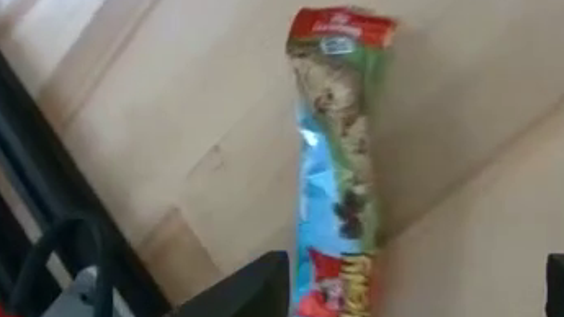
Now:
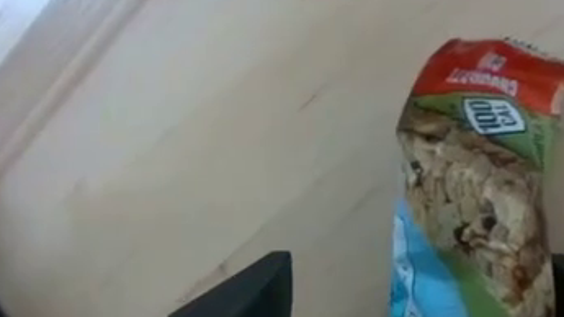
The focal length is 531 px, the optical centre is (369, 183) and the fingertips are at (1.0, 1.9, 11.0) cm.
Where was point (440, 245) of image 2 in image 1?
[312, 112]
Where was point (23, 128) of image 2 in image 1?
[95, 74]
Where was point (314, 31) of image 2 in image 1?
[263, 3]
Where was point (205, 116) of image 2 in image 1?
[202, 60]
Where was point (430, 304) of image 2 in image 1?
[311, 143]
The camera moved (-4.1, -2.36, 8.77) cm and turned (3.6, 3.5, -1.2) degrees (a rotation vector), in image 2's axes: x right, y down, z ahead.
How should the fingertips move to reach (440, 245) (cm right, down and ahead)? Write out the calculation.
Match in image 1: (312, 112)
Lens distortion: small
Without the rotation = (312, 112) rotated by (-3.6, -3.5, 1.2) degrees = (281, 144)
Disparity in x = 281 − 440 = -159 px
Pixels from centre = 281 − 369 = -88 px
Depth = (focal length × move right − pixels from centre × move ahead) ÷ disparity = (531 × (-4.1) − (-88) × 8.77) ÷ (-159) = (-2177.1 − (-771.76)) ÷ (-159) = -1405.34 ÷ (-159) = 8.8 cm
Right of the camera = (x − centre x) × depth ÷ focal length = (440 − 369) × 8.8 ÷ 531 = 1.2 cm
Down from the camera = (y − centre y) × depth ÷ focal length = (245 − 183) × 8.8 ÷ 531 = 1.0 cm
From the fingertips = (right, down, depth) − fingertips = (1.2, 1.0, 8.8) − (1.0, 1.9, 11.0) = (0.2, -0.9, -2.2) cm
If I closed now, would that point be between the fingertips? maybe
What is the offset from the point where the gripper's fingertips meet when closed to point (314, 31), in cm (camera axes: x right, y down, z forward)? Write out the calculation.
Match in image 1: (263, 3)
Lens distortion: small
Without the rotation = (263, 3) rotated by (-3.6, -3.5, 1.2) degrees = (235, 35)
Disparity in x = 235 − 314 = -79 px
Pixels from centre = 235 − 369 = -134 px
Depth = (focal length × move right − pixels from centre × move ahead) ÷ disparity = (531 × (-4.1) − (-134) × 8.77) ÷ (-79) = (-2177.1 − (-1175.18)) ÷ (-79) = -1001.92 ÷ (-79) = 12.7 cm
Right of the camera = (x − centre x) × depth ÷ focal length = (314 − 369) × 12.7 ÷ 531 = -1.3 cm
Down from the camera = (y − centre y) × depth ÷ focal length = (31 − 183) × 12.7 ÷ 531 = -3.6 cm
From the fingertips = (right, down, depth) − fingertips = (-1.3, -3.6, 12.7) − (1.0, 1.9, 11.0) = (-2.3, -5.5, 1.7) cm
If I closed now, would that point be between the fingertips? no
